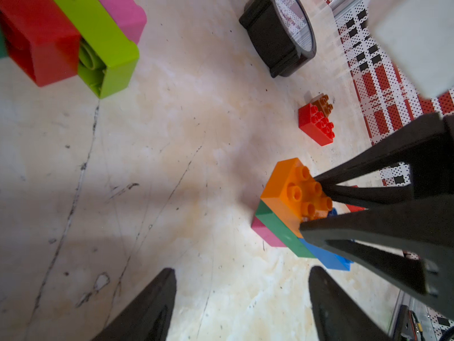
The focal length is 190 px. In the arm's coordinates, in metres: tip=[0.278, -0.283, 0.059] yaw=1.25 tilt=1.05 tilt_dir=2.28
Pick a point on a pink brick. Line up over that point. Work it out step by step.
Pink brick: pixel (271, 239)
Going straight down, the gripper lands at: (193, 270)
Gap right in the image: about 0.069 m
Gap up in the image: about 0.020 m
Image right, in the arm's axes = (cos(yaw), sin(yaw)) = (cos(1.25), sin(1.25)) = (0.315, 0.949)
Image up, in the arm's axes = (-sin(yaw), cos(yaw)) = (-0.949, 0.315)
Move = gap right * image right + gap up * image up = 0.069 * (0.315, 0.949) + 0.020 * (-0.949, 0.315) = (0.003, 0.072) m
Target = tip + move = (0.278, -0.283) + (0.003, 0.072) = (0.281, -0.211) m
Length of the move = sqrt(0.003^2 + 0.072^2) = 0.072 m
Lined up already (within 0.02 m)? 0.072 >= 0.02, so no
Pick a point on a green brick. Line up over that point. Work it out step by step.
Green brick: pixel (266, 216)
Going straight down, the gripper lands at: (193, 270)
Gap right in the image: about 0.041 m
Gap up in the image: about 0.035 m
Image right, in the arm's axes = (cos(yaw), sin(yaw)) = (cos(1.25), sin(1.25)) = (0.315, 0.949)
Image up, in the arm's axes = (-sin(yaw), cos(yaw)) = (-0.949, 0.315)
Move = gap right * image right + gap up * image up = 0.041 * (0.315, 0.949) + 0.035 * (-0.949, 0.315) = (-0.020, 0.050) m
Target = tip + move = (0.278, -0.283) + (-0.020, 0.050) = (0.258, -0.233) m
Length of the move = sqrt((-0.020)^2 + 0.050^2) = 0.054 m
Lined up already (within 0.02 m)? 0.054 >= 0.02, so no
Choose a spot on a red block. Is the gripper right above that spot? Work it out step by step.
Red block: pixel (42, 37)
Going straight down, the gripper lands at: (193, 270)
Gap right in the image: about -0.095 m
Gap up in the image: about 0.087 m
Image right, in the arm's axes = (cos(yaw), sin(yaw)) = (cos(1.25), sin(1.25)) = (0.315, 0.949)
Image up, in the arm's axes = (-sin(yaw), cos(yaw)) = (-0.949, 0.315)
Move = gap right * image right + gap up * image up = -0.095 * (0.315, 0.949) + 0.087 * (-0.949, 0.315) = (-0.112, -0.063) m
Target = tip + move = (0.278, -0.283) + (-0.112, -0.063) = (0.166, -0.346) m
Length of the move = sqrt((-0.112)^2 + (-0.063)^2) = 0.129 m
Lined up (within 0.02 m)? 0.129 >= 0.02, so no
